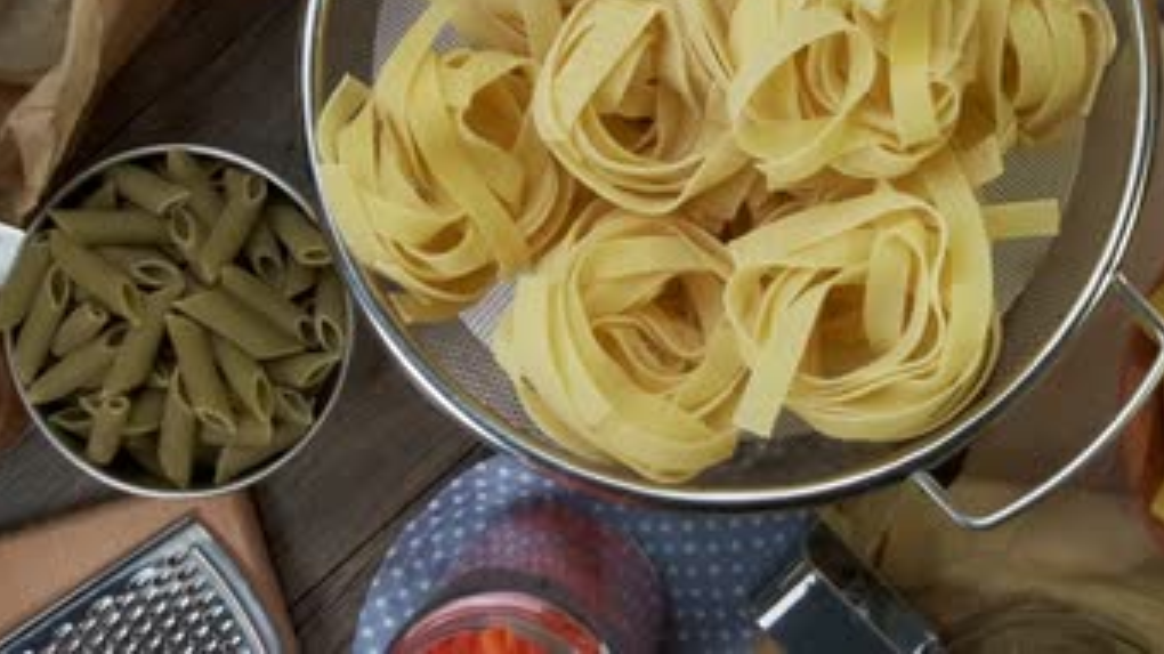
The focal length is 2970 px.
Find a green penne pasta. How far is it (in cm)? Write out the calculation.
Pixel: (241, 323)
Edge pixels: (183, 299), (299, 350)
Span in pixels = √((299 − 183)² + (350 − 299)²) = 127 px
Real span ≈ 3.5 cm
Depth = focal length × real span / span in pixels = 2970 × 3.5 / 127 = 81.9 cm
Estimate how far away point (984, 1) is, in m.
0.68
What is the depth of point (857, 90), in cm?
66.4
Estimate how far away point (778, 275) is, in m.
0.68
